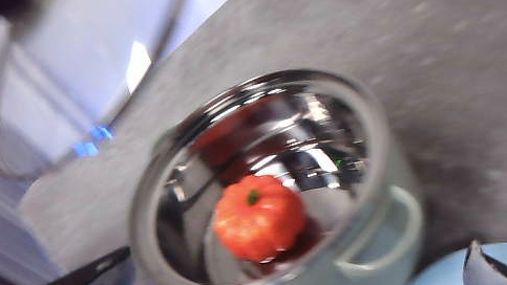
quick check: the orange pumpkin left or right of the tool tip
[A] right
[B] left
[B] left

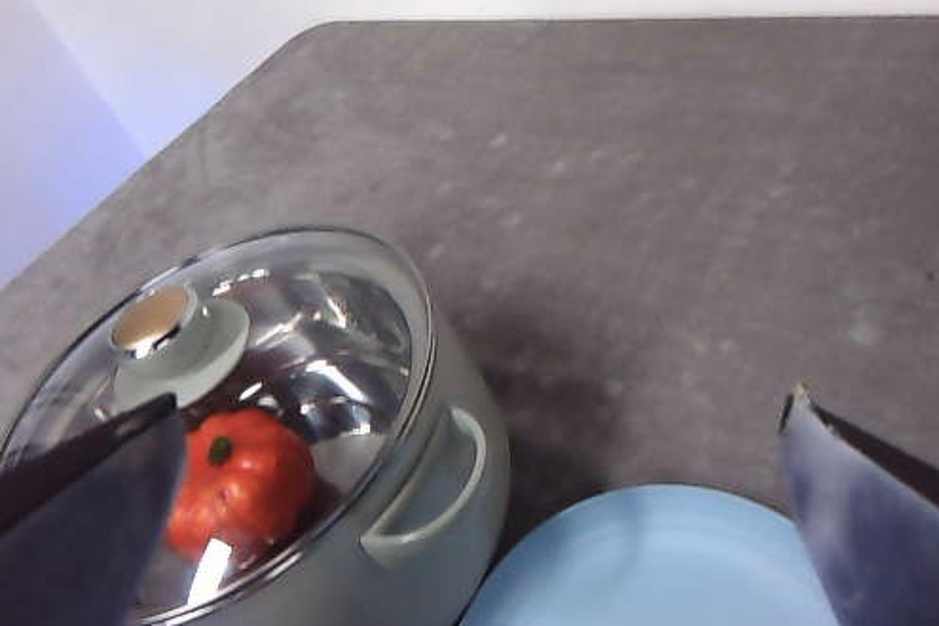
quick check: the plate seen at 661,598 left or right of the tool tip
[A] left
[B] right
[B] right

